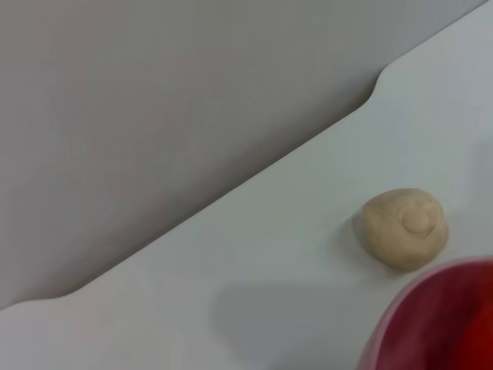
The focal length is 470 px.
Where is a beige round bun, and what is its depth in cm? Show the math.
Position in the image: (406, 230)
Edges: (395, 190), (415, 268)
Span in the image = sqrt((415 - 395)**2 + (268 - 190)**2) = 81 px
Actual span ~ 5.6 cm
Depth = focal length * actual span / span in the image = 470 * 5.6 / 81 = 32.5 cm
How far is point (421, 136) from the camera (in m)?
0.406
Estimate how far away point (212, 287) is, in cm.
35.4
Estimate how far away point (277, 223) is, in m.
0.377
